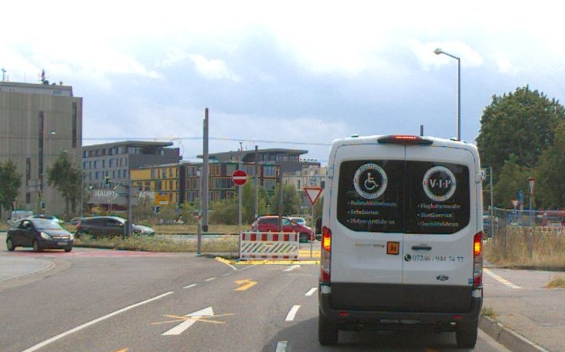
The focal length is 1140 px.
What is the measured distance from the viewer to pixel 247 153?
44.9m

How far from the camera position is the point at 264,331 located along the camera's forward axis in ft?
51.9

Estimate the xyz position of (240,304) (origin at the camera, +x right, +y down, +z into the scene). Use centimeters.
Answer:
(-74, 218, 2044)

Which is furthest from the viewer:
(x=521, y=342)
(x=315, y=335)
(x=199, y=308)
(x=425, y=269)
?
(x=199, y=308)

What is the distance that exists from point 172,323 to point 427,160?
584 cm

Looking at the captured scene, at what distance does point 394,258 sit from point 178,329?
178 inches

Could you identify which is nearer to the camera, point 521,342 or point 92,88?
point 92,88

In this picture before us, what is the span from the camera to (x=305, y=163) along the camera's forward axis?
47.8m

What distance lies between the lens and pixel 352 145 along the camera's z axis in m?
13.2

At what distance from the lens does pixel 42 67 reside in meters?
5.22

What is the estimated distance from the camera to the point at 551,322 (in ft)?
50.6

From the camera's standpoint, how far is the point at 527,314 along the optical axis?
1681 centimetres

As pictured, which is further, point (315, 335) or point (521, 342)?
point (315, 335)

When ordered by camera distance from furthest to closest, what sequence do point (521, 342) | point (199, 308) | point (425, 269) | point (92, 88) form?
point (199, 308)
point (521, 342)
point (425, 269)
point (92, 88)

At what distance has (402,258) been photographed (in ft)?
42.4

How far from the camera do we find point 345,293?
12.9 m

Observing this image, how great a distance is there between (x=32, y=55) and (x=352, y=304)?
836 centimetres

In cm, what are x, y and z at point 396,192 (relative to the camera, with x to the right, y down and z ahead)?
(130, 18, 1302)

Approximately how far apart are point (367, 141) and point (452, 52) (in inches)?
1865

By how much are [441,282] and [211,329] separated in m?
4.51

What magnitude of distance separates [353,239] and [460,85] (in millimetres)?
46427

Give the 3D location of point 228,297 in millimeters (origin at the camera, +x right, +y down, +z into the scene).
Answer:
(-1029, 2261, 22447)
